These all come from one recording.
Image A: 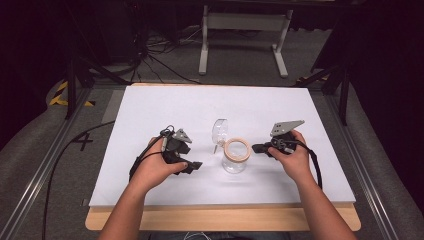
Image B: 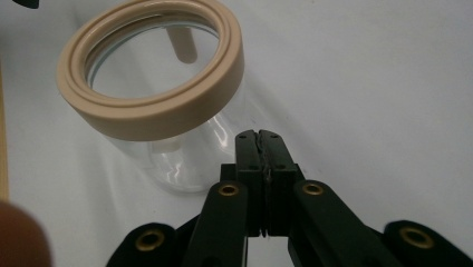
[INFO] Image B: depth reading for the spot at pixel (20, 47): 26 centimetres
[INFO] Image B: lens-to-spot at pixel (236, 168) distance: 8 centimetres
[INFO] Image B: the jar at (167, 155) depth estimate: 18 centimetres
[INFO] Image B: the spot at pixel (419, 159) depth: 16 centimetres
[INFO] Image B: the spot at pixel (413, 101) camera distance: 19 centimetres
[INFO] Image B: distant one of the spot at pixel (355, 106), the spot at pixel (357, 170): the spot at pixel (355, 106)
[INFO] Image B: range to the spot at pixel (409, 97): 19 centimetres
